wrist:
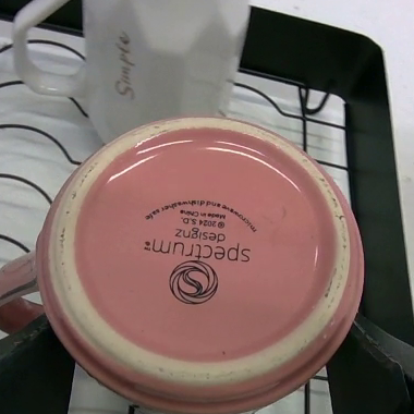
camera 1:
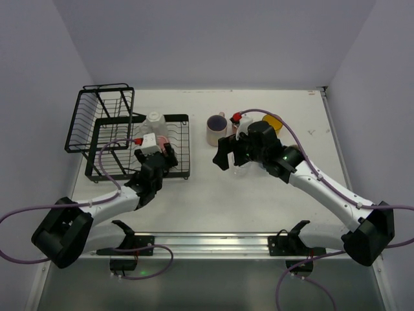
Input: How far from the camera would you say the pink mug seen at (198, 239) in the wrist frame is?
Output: 10.9cm
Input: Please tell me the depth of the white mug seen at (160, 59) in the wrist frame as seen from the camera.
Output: 18.5cm
